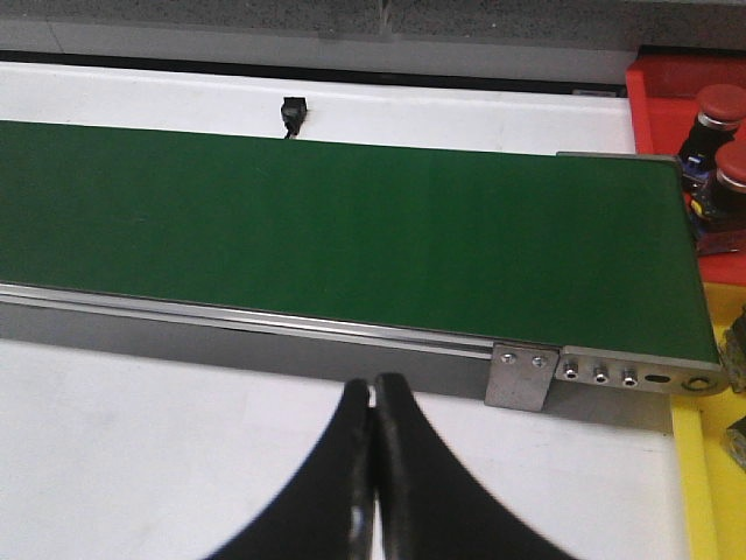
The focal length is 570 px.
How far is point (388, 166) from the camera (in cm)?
38.8
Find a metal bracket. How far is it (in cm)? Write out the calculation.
Pixel: (521, 373)
Edge pixels: (490, 373), (551, 382)
Span in the image = sqrt((551 - 490)^2 + (382 - 373)^2) = 62 px
Actual span ≈ 3.3 cm
Depth = focal length * actual span / span in the image = 570 * 3.3 / 62 = 30.3 cm
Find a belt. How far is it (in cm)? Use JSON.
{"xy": [351, 235], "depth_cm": 35.1}
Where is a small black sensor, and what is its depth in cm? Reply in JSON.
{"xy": [293, 113], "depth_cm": 53.2}
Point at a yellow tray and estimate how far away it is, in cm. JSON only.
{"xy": [712, 466], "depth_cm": 31.3}
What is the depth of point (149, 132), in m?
0.43
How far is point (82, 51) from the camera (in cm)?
62.4
